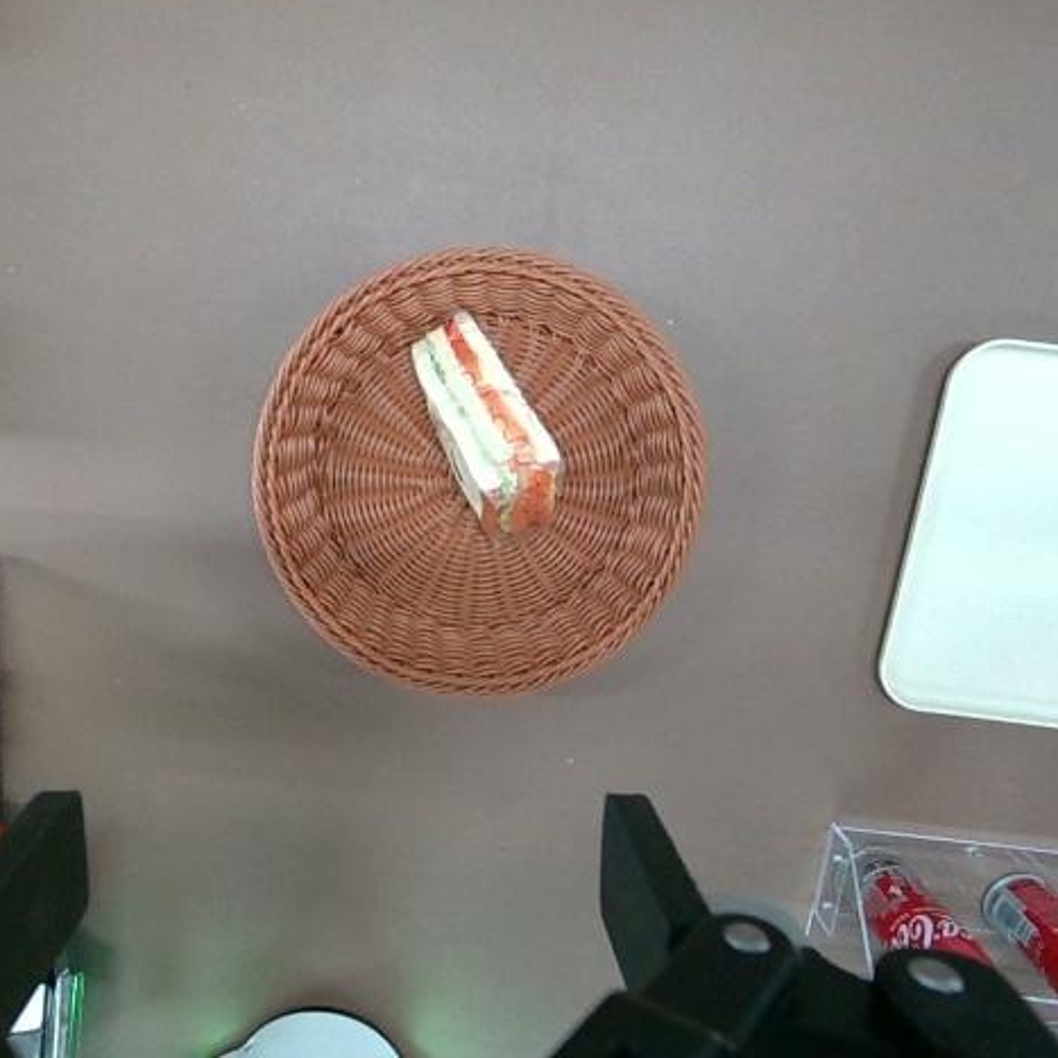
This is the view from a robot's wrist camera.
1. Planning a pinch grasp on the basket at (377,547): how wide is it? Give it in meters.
0.290 meters.
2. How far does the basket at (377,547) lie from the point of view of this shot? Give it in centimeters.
62.6 centimeters.
